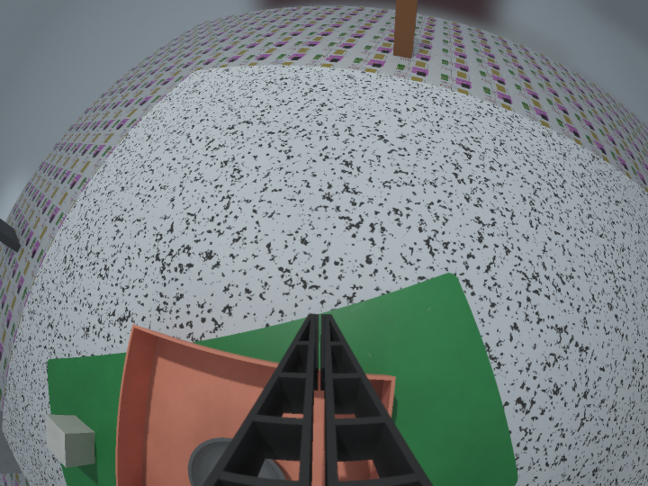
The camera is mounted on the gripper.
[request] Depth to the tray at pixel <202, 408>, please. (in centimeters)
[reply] 15.5
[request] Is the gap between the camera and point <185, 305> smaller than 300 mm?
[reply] Yes
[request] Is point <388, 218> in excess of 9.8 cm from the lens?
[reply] Yes
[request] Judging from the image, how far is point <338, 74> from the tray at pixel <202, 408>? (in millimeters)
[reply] 453
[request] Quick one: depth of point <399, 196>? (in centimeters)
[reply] 23.1
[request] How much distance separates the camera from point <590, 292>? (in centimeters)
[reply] 16.4
